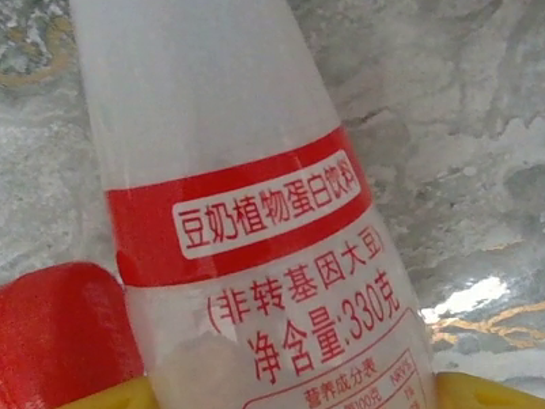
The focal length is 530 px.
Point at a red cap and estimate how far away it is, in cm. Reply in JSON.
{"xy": [49, 339], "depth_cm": 7.9}
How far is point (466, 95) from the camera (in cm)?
11.3
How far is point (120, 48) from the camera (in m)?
0.074
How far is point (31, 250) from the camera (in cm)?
12.5
